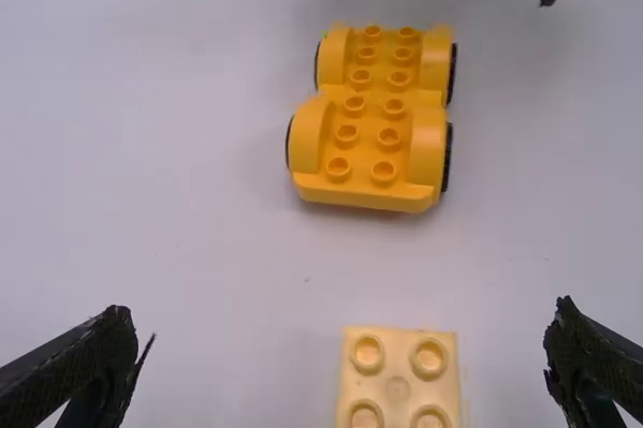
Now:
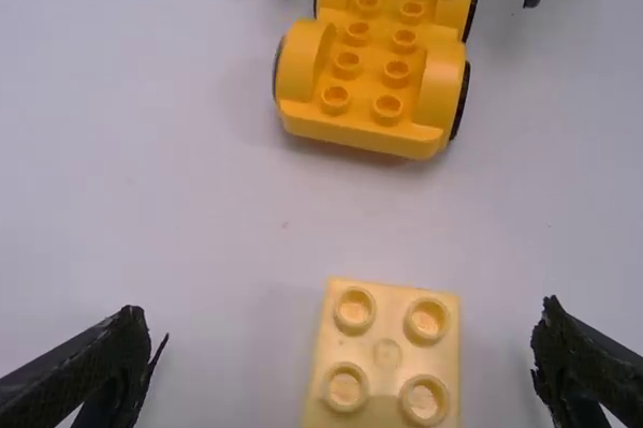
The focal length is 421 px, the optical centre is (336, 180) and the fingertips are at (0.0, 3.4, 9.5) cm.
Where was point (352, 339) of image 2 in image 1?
[368, 379]
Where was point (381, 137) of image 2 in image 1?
[381, 198]
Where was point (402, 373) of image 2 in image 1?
[410, 405]
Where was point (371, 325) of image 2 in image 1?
[383, 365]
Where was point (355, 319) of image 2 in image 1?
[368, 361]
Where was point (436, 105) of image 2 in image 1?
[424, 166]
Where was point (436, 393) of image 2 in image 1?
[441, 420]
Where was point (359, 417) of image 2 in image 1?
out of view
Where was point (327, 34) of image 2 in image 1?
[328, 111]
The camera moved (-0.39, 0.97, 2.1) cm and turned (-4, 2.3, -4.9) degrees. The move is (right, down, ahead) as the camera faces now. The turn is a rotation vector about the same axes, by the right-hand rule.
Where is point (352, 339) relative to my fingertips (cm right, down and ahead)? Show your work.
Match in image 1: (368, 379)
Lens distortion: small
Without the rotation = (368, 379) rotated by (4, -2.3, 4.9) degrees = (335, 345)
Shift in x = 335 - 352 = -17 px
Pixels from centre = 335 - 336 = -1 px
Depth = (focal length × move right - pixels from centre × move ahead) / shift = (421 × (-0.39) - (-1) × 2.1) / (-17) = (-164.19 - (-2.1)) / (-17) = -162.09 / (-17) = 9.5 cm
Right of the camera = (x - centre x) × depth / focal length = (352 - 336) × 9.5 / 421 = 0.4 cm
Down from the camera = (y - centre y) × depth / focal length = (339 - 180) × 9.5 / 421 = 3.6 cm
Offset = (right, down, depth) - fingertips = (0.4, 3.6, 9.5) - (0.0, 3.4, 9.5) = (0.4, 0.2, 0.0) cm
Is that point where the fingertips would close? yes
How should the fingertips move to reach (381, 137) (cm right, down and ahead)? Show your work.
Match in image 1: (381, 198)
Lens distortion: small
Without the rotation = (381, 198) rotated by (4, -2.3, 4.9) degrees = (364, 172)
Shift in y = 172 - 137 = 35 px
Pixels from centre = 172 - 180 = -8 px
Depth = (focal length × move down - pixels from centre × move ahead) / shift = (421 × 0.97 - (-8) × 2.1) / 35 = (408.37 - (-16.8)) / 35 = 425.17 / 35 = 12.1 cm
Right of the camera = (x - centre x) × depth / focal length = (381 - 336) × 12.1 / 421 = 1.3 cm
Down from the camera = (y - centre y) × depth / focal length = (137 - 180) × 12.1 / 421 = -1.2 cm
Offset = (right, down, depth) - fingertips = (1.3, -1.2, 12.1) - (0.0, 3.4, 9.5) = (1.3, -4.6, 2.6) cm
Is that point where the fingertips would close? no
